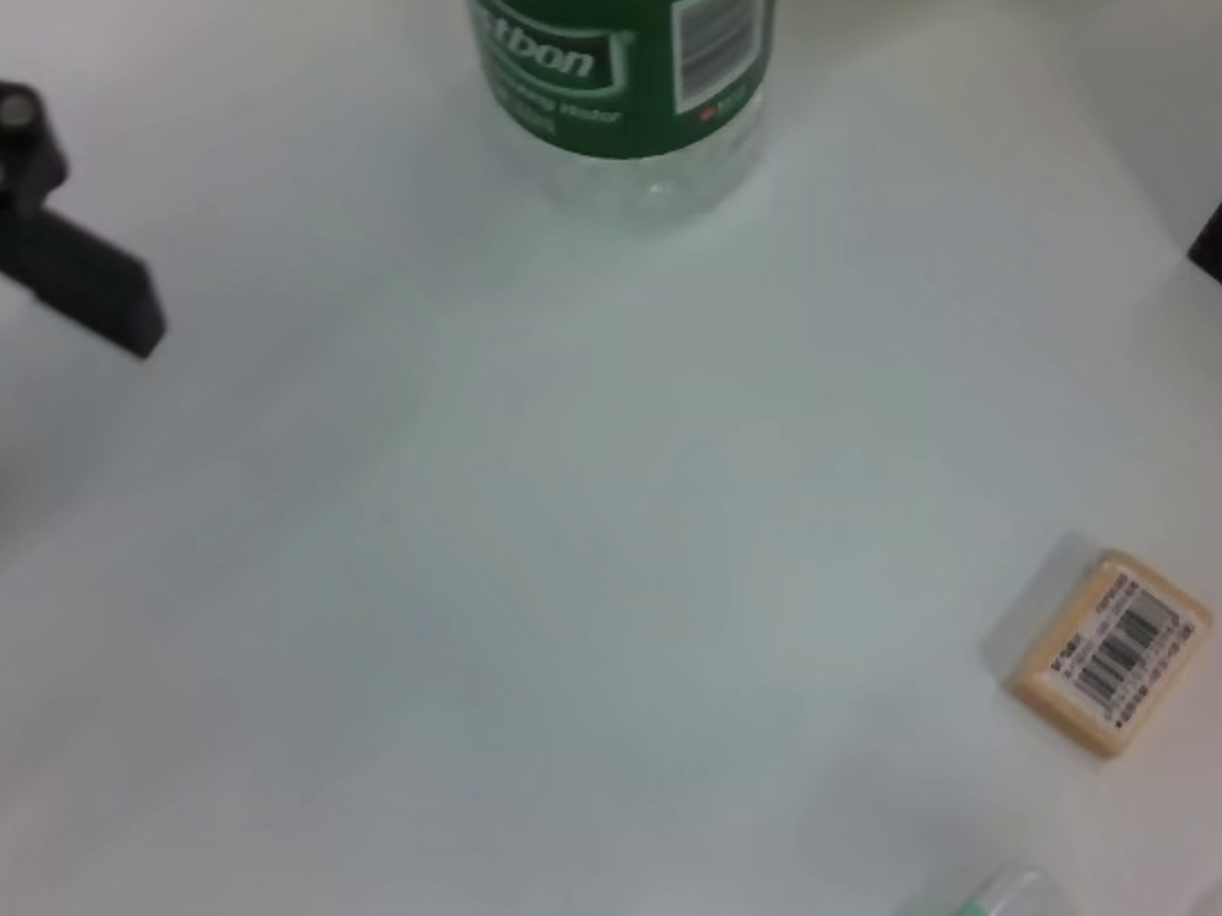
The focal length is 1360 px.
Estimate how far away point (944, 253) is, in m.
0.286
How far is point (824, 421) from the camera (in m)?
0.274
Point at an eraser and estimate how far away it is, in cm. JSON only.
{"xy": [1112, 651], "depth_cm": 24.7}
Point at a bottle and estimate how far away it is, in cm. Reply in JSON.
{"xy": [611, 50], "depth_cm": 23.3}
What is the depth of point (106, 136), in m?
0.305
